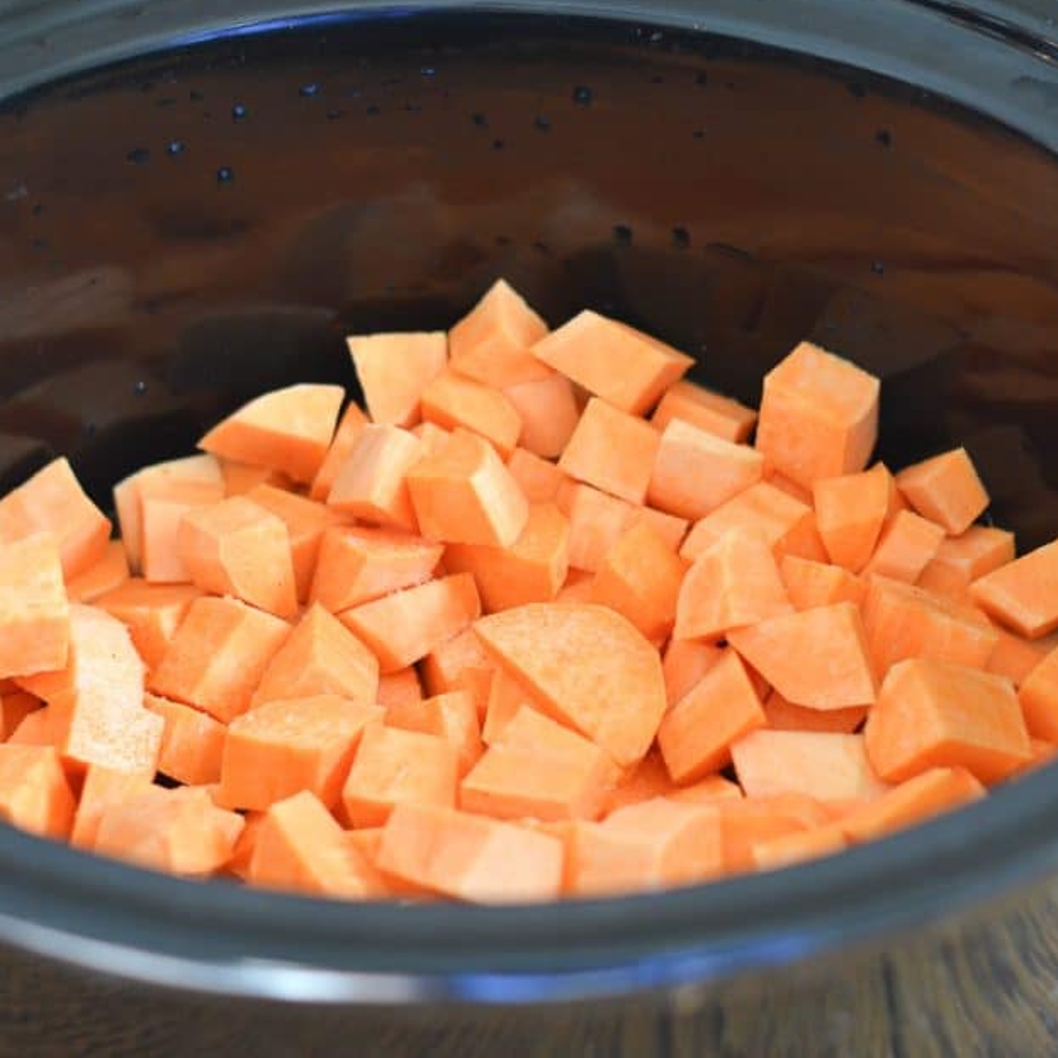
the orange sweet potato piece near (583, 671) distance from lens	0.581 m
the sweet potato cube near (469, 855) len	0.032 m
